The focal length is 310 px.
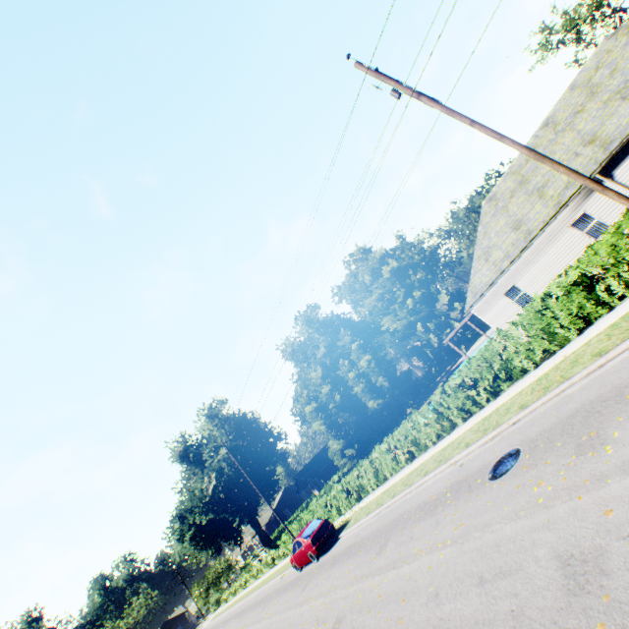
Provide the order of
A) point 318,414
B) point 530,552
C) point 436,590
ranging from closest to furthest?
point 530,552 → point 436,590 → point 318,414

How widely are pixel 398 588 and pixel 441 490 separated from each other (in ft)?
11.7

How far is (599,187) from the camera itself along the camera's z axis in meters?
8.60

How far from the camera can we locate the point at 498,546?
225 inches

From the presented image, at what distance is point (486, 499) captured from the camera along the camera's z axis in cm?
740

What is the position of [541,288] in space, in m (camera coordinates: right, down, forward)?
(13.49, -1.55, 18.73)

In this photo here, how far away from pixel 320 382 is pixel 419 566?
36515 mm

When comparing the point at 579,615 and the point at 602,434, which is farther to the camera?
the point at 602,434

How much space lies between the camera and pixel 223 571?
70250 mm

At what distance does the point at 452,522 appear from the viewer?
7965mm

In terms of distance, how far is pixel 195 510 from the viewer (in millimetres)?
40219

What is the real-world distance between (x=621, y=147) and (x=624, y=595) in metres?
19.5

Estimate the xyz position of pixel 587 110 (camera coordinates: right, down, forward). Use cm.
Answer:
(1482, -1108, 1709)

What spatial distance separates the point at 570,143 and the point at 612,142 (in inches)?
107

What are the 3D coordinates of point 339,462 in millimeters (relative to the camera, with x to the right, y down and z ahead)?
(3088, 18225, 38750)

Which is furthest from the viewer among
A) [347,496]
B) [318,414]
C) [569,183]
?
[318,414]

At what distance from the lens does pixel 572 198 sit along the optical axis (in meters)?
16.3

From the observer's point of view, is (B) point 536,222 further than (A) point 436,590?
Yes

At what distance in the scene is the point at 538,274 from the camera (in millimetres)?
18609

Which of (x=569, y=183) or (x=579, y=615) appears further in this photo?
(x=569, y=183)

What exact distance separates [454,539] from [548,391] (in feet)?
16.2

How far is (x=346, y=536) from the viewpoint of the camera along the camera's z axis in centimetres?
1709

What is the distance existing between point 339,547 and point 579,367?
47.1ft
